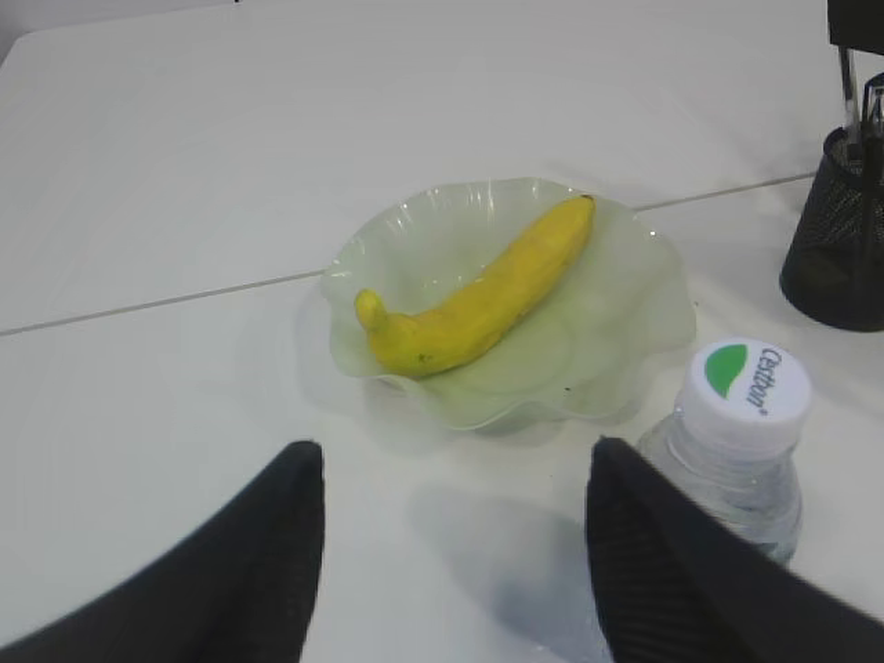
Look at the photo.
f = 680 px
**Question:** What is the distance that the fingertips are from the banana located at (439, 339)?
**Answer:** It's 0.272 meters.

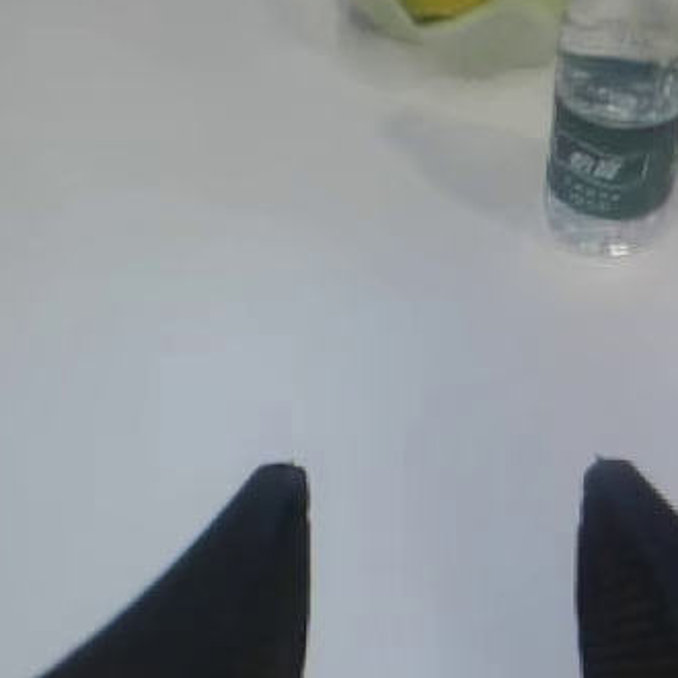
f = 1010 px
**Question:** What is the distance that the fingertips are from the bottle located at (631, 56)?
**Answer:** It's 0.308 meters.

